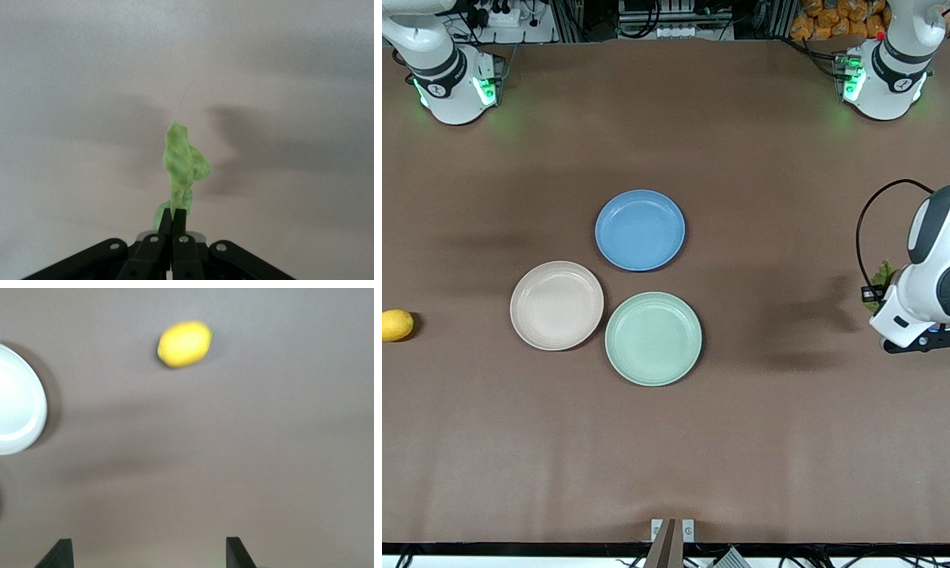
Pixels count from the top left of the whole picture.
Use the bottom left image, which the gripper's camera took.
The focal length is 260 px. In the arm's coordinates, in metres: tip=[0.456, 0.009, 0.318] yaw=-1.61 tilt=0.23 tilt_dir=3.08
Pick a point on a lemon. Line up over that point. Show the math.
Lemon: at (184, 344)
Going straight down, the gripper lands at: (160, 416)
Gap right in the image ~ 0.039 m
Gap up in the image ~ 0.123 m
Image right, in the arm's axes = (cos(yaw), sin(yaw)) = (cos(-1.61), sin(-1.61)) = (-0.039, -0.999)
Image up, in the arm's axes = (-sin(yaw), cos(yaw)) = (0.999, -0.039)
Move = gap right * image right + gap up * image up = 0.039 * (-0.039, -0.999) + 0.123 * (0.999, -0.039) = (0.121, -0.044) m
Goal = tip + move = (0.456, 0.009) + (0.121, -0.044) = (0.577, -0.035) m
Length of the move = sqrt(0.121**2 + (-0.044)**2) = 0.129 m
Lined up already (within 0.02 m)? 0.129 >= 0.02, so no
